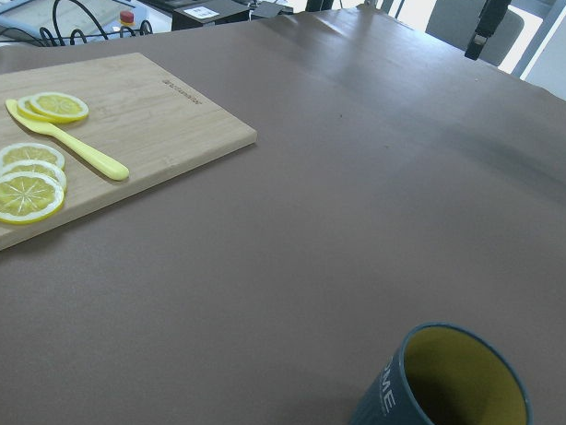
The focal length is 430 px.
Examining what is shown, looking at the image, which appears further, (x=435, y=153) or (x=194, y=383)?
(x=435, y=153)

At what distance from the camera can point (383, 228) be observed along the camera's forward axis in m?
0.504

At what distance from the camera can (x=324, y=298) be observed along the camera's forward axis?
1.302 ft

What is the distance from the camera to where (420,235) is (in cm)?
51.3

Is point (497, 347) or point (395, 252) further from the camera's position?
point (395, 252)

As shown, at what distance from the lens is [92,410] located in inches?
10.72

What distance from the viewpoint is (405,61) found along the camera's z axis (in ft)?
3.359

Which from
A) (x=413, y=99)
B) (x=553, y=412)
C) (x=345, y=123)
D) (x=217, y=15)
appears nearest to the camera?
(x=553, y=412)

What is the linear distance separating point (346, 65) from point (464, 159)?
32.8 cm

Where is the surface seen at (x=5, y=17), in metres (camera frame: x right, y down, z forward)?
(-0.497, -0.348, 0.766)

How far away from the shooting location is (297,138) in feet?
1.998

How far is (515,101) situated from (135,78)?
0.883 meters

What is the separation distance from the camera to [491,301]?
0.457 m

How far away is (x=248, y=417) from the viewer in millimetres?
295

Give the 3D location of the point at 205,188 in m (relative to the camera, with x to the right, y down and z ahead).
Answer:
(-0.085, -0.026, 0.470)

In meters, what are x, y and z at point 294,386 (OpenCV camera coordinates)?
(0.009, 0.131, 0.322)

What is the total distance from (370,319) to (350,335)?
3.0 centimetres

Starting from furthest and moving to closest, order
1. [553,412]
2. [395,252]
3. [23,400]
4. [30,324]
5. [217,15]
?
[217,15] → [395,252] → [553,412] → [30,324] → [23,400]

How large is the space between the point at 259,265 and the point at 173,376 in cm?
13.4

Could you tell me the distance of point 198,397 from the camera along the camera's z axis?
11.68 inches

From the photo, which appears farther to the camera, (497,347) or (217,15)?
(217,15)

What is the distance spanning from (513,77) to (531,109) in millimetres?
227

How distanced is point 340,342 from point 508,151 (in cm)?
59.8
